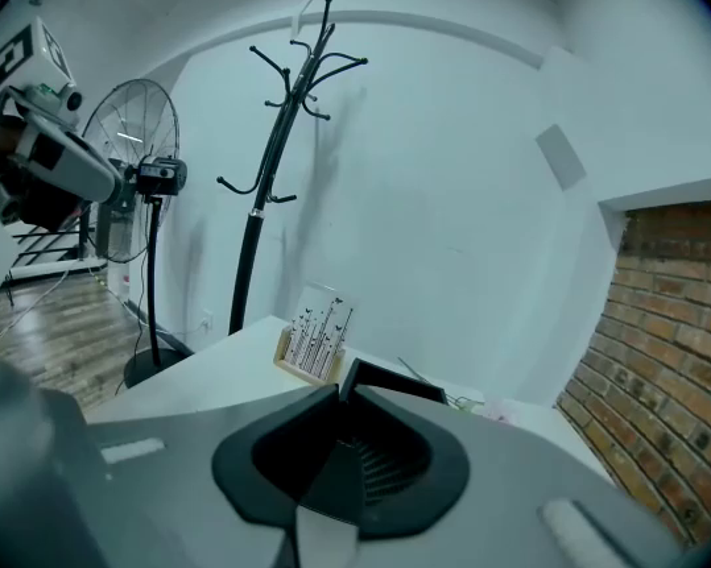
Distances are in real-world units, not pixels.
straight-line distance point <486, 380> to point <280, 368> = 0.792 m
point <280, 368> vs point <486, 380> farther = Point <486, 380>
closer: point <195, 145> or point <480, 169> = Point <480, 169>
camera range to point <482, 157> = 0.589 m
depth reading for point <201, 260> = 0.871 m
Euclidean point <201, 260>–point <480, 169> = 1.308 m
